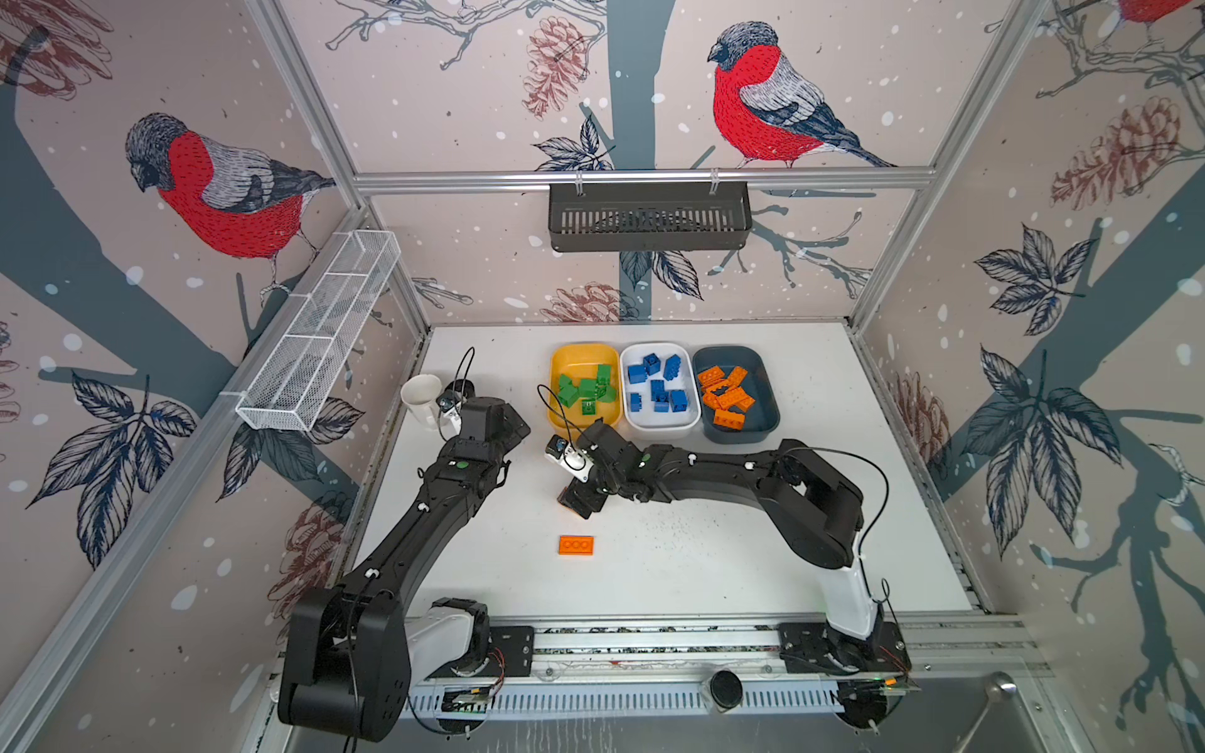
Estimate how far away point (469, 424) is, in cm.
65.7
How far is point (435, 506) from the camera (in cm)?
54.4
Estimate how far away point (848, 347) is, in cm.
119.0
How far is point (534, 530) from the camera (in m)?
0.884
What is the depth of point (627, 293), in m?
1.216
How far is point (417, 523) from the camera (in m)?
0.516
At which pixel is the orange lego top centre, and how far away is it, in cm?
(732, 420), 101.7 cm
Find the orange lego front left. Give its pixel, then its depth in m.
(569, 544), 0.854 m
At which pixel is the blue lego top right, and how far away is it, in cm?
(679, 400), 105.2 cm
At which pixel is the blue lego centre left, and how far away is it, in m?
(637, 373), 1.117 m
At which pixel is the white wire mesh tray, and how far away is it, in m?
(354, 267), 0.915 m
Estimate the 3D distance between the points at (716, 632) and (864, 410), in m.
0.608
